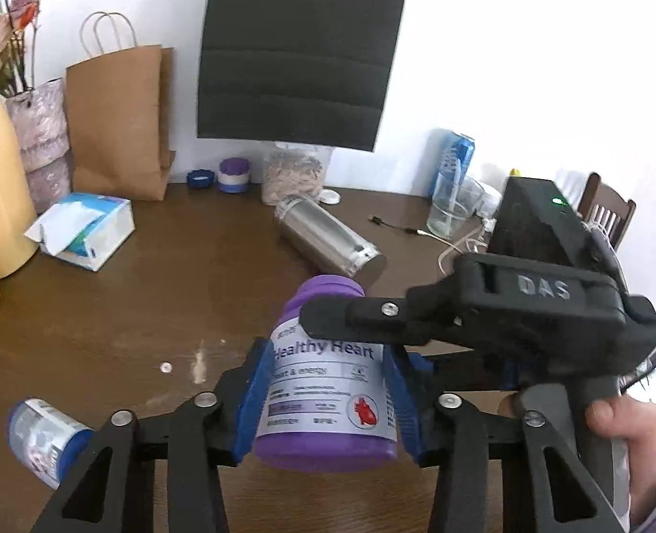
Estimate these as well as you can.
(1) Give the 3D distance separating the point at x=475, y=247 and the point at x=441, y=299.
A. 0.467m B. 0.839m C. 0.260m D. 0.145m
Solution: A. 0.467m
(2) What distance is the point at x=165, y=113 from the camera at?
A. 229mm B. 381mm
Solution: B. 381mm
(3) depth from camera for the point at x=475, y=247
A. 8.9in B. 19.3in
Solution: B. 19.3in
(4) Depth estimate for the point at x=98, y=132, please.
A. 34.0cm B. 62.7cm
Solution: A. 34.0cm
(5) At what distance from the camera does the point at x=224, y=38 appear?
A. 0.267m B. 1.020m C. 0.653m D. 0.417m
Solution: A. 0.267m
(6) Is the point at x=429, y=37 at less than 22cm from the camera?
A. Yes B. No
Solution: B. No
